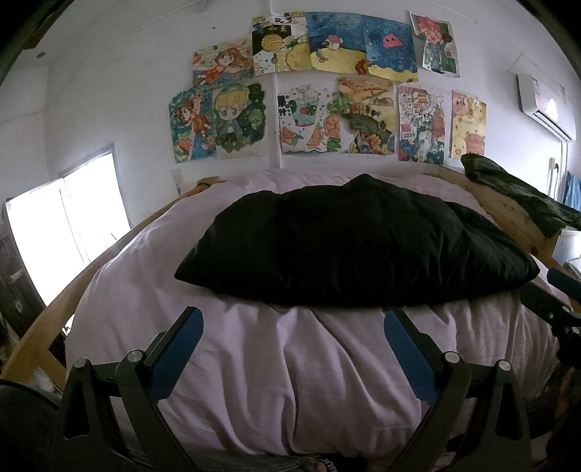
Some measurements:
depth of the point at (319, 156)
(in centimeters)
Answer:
Somewhere near 93.3 cm.
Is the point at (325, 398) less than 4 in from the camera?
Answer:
no
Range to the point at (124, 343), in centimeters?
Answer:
18.5 cm, roughly.
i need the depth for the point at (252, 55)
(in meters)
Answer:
That's 0.703 m.
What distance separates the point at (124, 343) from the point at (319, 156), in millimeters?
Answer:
The distance is about 962 mm.
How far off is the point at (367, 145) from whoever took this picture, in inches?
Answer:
Its depth is about 34.9 in.
